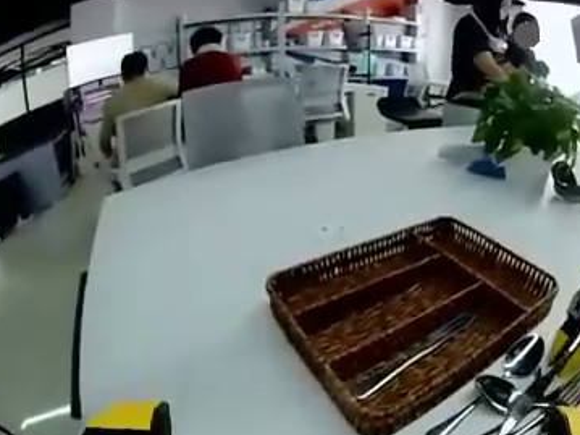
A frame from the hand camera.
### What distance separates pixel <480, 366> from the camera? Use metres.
0.312 metres

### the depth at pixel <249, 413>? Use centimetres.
31.8 centimetres

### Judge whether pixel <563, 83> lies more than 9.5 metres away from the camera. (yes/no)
No

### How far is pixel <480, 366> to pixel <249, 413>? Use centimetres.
26.3 centimetres

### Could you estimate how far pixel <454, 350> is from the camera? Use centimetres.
35.3 centimetres

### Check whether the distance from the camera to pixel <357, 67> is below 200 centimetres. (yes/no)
No

